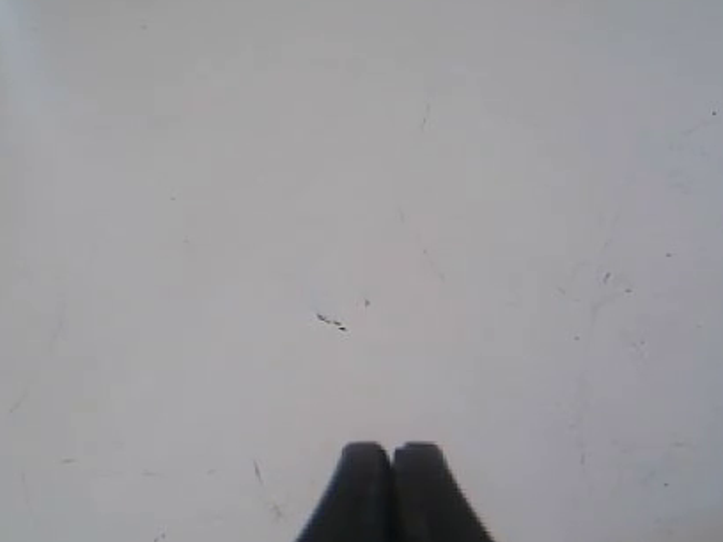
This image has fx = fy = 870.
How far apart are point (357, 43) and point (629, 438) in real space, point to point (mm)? 293 mm
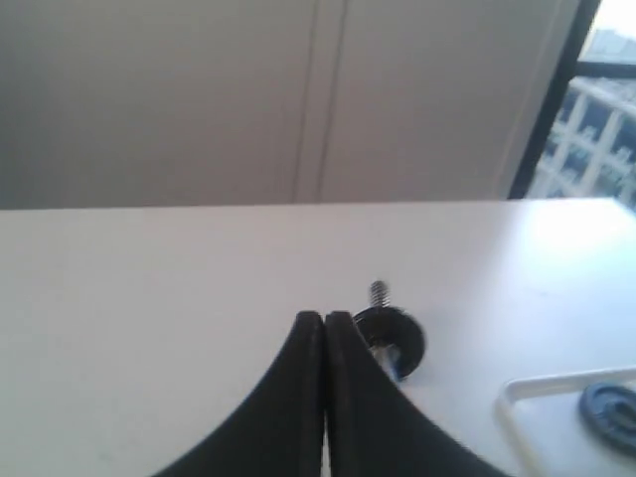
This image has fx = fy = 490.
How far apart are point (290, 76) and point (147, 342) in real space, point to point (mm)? 754 mm
